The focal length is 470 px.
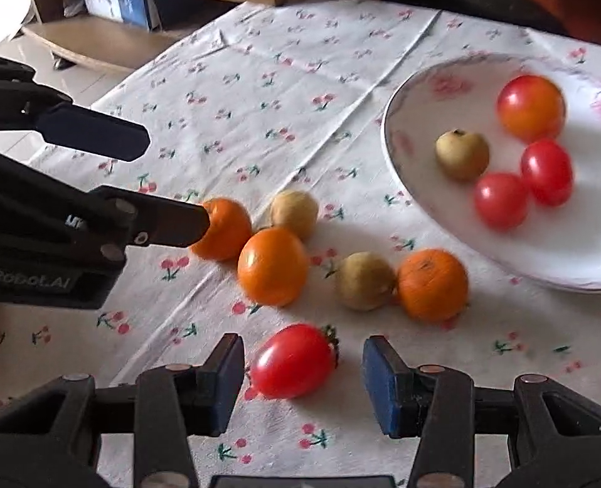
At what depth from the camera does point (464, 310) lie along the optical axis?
202mm

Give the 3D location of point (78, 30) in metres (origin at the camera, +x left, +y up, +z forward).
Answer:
(0.426, 0.407, 0.755)

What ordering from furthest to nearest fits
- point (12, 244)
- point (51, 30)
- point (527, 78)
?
1. point (51, 30)
2. point (527, 78)
3. point (12, 244)

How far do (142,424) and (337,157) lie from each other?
21.8 cm

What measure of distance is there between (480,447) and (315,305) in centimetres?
9.6

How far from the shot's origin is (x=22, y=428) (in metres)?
0.066

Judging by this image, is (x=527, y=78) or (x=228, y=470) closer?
(x=228, y=470)

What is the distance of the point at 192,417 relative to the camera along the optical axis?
9.8cm

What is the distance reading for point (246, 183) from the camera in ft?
0.863

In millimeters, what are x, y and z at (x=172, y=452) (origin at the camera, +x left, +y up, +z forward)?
(19, -32, 64)

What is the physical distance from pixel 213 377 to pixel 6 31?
3.717 ft

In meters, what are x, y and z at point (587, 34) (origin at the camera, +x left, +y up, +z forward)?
(-0.261, 0.190, 0.335)

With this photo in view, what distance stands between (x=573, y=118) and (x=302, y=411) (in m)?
0.241

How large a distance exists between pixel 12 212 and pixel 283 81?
0.830 ft

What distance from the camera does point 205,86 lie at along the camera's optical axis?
32.7 cm

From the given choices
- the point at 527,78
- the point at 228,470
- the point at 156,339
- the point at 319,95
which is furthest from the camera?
the point at 319,95

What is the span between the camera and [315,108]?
30.0 cm

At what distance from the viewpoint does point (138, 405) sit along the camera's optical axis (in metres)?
0.081

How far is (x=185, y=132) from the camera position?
0.297 meters

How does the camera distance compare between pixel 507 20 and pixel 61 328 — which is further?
pixel 507 20

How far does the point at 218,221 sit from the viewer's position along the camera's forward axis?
21.7cm

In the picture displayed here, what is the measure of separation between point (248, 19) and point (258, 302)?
300 mm
